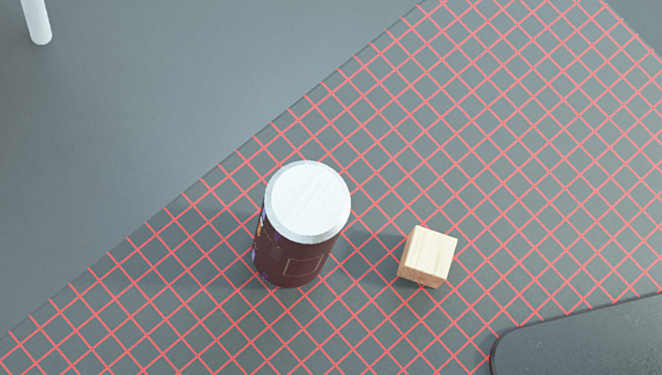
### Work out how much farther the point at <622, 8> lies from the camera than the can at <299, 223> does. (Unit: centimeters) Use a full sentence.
The distance from the camera to the point at <622, 8> minus the distance to the can at <299, 223> comes out to 101.9 cm.

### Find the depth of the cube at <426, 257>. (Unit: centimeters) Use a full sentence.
The distance between the lens and the cube at <426, 257> is 80.1 cm.

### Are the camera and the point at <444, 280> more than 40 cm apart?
yes

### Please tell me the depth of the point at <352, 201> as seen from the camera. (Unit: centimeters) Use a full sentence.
The depth of the point at <352, 201> is 83.9 cm.

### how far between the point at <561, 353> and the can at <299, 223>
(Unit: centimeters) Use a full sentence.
The direct distance between the point at <561, 353> and the can at <299, 223> works out to 24.2 cm.

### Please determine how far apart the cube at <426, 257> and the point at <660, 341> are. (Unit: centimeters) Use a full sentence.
Measured in 3D, the distance from the cube at <426, 257> to the point at <660, 341> is 18.4 cm.

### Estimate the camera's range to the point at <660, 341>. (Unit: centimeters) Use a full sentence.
From where the picture was taken, the point at <660, 341> is about 82.7 cm away.

